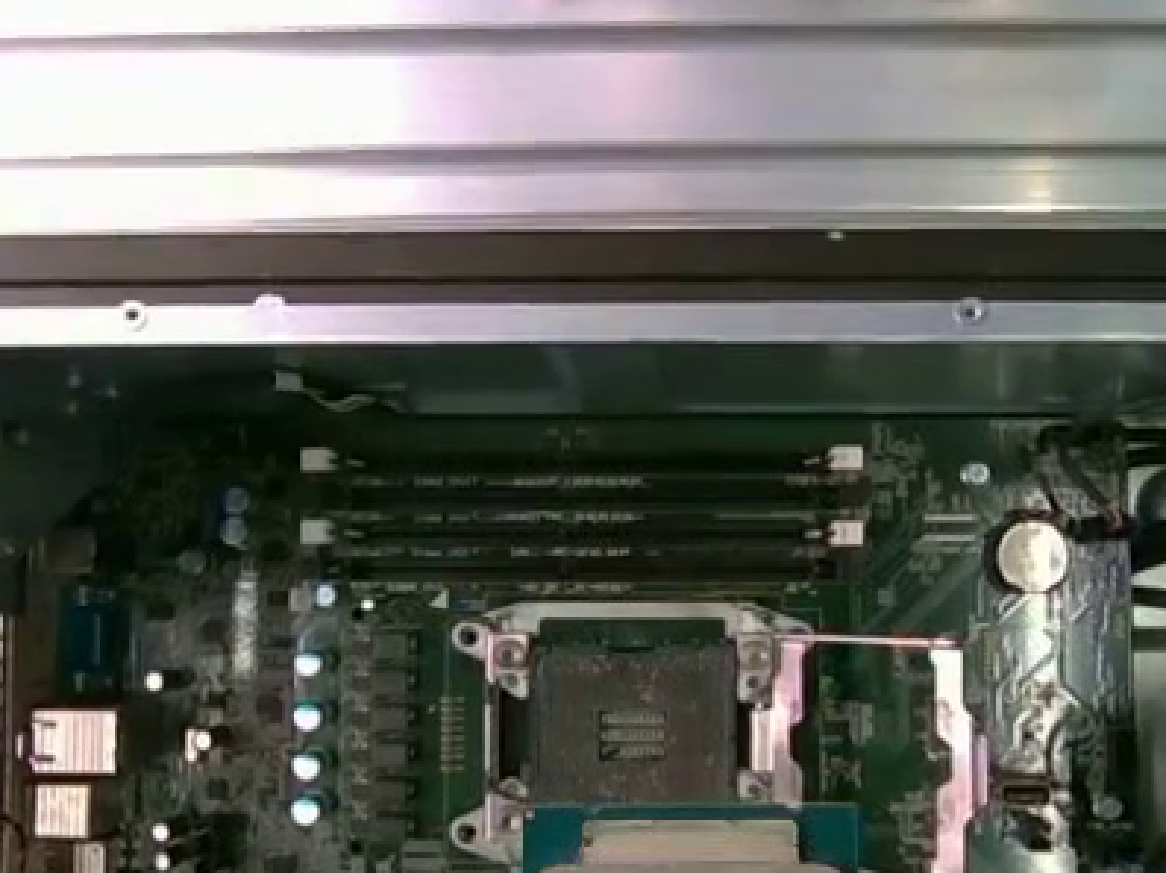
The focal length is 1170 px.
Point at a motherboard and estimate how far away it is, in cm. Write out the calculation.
Location: (371, 633)
Opposite edges: (114, 739), (1130, 724)
Size in the image = √((1130 − 114)² + (739 − 724)²) = 1016 px
Actual size ≈ 28.5 cm
Depth = focal length × actual size ÷ size in the image = 1170 × 28.5 ÷ 1016 = 32.8 cm
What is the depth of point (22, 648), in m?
0.309
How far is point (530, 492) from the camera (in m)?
0.337
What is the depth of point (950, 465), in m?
0.337
